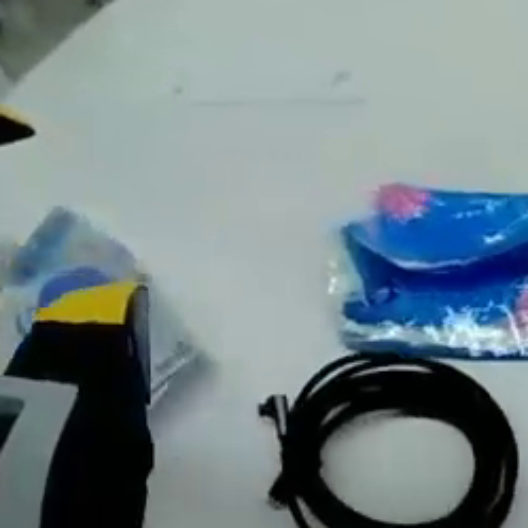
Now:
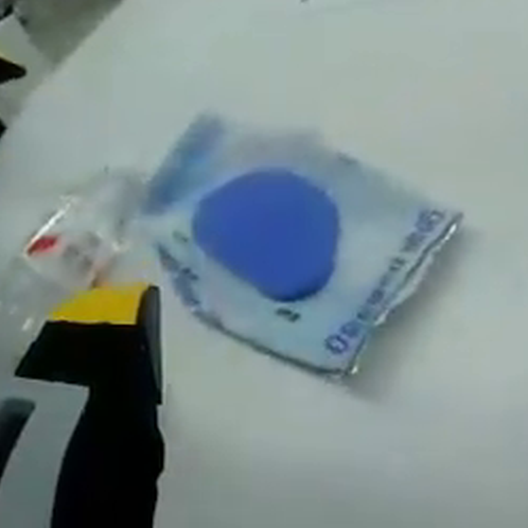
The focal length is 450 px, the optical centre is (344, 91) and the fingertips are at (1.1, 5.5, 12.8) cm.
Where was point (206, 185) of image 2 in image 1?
[52, 270]
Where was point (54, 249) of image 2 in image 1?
out of view
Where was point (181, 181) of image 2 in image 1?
[37, 262]
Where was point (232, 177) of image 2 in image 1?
[69, 268]
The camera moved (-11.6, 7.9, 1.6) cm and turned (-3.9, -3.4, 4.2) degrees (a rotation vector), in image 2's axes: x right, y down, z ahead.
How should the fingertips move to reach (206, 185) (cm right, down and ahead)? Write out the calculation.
Same point in image 1: (52, 270)
Lens distortion: too large to triangulate
Estimated depth ≈ 30.0 cm
Right of the camera ≈ -9.7 cm
Down from the camera ≈ 6.6 cm
Offset = (right, down, depth) - fingertips = (-9.7, 6.6, 30.0) - (1.1, 5.5, 12.8) = (-10.8, 1.1, 17.2) cm
If I closed now, would that point be between the fingertips? no
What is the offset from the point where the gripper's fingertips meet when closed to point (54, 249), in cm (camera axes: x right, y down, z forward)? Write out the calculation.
Same point in image 1: out of view, so can't triangulate
Estimated depth ≈ 24.4 cm
Right of the camera ≈ -19.7 cm
Down from the camera ≈ 10.7 cm
Offset = (right, down, depth) - fingertips = (-19.7, 10.7, 24.4) - (1.1, 5.5, 12.8) = (-20.8, 5.2, 11.6) cm
If I closed now, would that point be between the fingertips? no
